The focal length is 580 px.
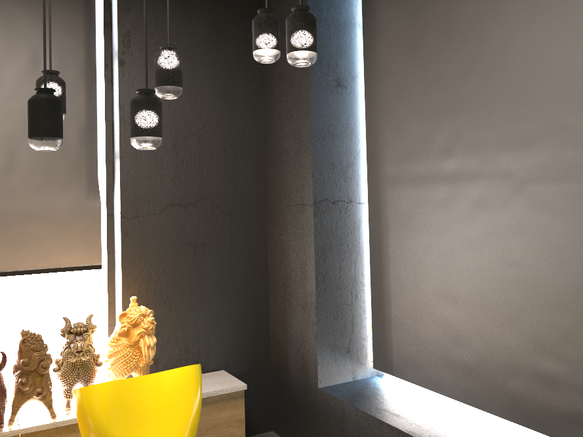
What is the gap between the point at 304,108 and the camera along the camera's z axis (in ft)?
12.8

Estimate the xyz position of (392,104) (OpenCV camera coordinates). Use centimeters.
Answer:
(66, -75, 377)

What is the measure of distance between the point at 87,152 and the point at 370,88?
6.62ft

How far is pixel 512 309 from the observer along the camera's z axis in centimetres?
302

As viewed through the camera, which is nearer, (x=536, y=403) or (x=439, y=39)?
(x=536, y=403)

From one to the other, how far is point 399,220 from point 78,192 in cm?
219

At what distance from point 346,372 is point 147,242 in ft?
5.34

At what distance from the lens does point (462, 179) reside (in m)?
3.27

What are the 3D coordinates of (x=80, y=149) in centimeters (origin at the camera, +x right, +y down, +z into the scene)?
(-146, -48, 400)

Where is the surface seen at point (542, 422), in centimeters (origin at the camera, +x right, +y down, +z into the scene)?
(122, 100, 290)

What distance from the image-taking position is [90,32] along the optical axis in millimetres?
4031

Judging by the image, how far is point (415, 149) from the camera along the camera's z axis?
3.60m

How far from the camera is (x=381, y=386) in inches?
154

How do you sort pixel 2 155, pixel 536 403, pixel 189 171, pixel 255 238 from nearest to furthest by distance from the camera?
pixel 536 403
pixel 2 155
pixel 189 171
pixel 255 238

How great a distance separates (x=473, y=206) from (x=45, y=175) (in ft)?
9.05

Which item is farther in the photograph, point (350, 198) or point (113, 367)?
point (350, 198)

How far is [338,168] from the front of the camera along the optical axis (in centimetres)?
396

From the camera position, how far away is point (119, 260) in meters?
3.99

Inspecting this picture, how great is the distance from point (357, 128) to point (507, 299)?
160 cm

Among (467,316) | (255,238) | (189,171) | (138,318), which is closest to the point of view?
(467,316)

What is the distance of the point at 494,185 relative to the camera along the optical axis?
3.08 metres

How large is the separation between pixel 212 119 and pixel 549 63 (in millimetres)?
2358

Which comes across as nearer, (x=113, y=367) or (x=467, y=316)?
(x=467, y=316)
